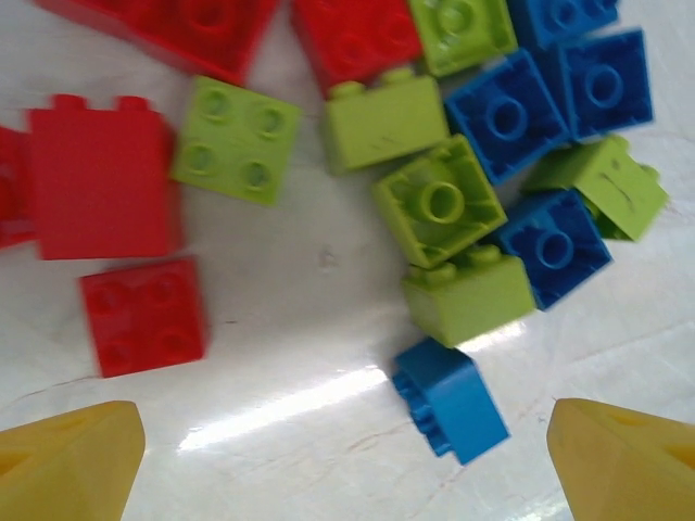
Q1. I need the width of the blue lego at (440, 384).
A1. roughly 2.7 cm

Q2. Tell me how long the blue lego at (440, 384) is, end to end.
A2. About 4.2 cm, I think.

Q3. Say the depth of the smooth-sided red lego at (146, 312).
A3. Close to 12.7 cm.

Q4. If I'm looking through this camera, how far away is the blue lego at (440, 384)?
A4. I'd say 13.4 cm.

